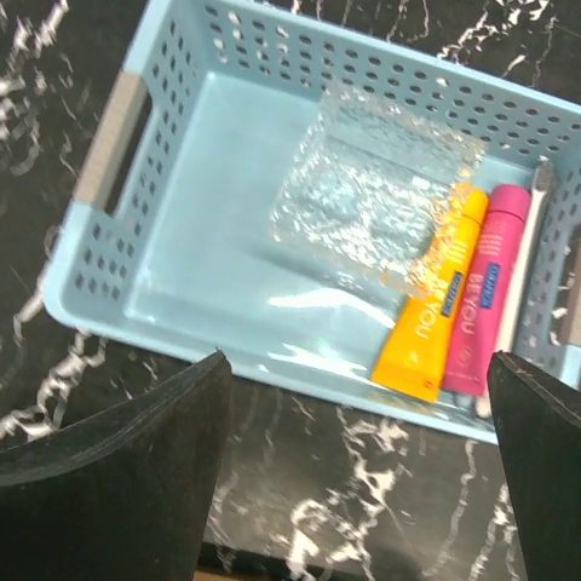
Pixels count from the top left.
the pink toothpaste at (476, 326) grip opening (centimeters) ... 2.7
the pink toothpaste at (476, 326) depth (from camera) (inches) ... 13.8
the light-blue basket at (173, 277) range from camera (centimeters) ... 36.3
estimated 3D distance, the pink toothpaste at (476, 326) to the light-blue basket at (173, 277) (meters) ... 0.210
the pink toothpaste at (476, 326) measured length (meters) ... 0.147
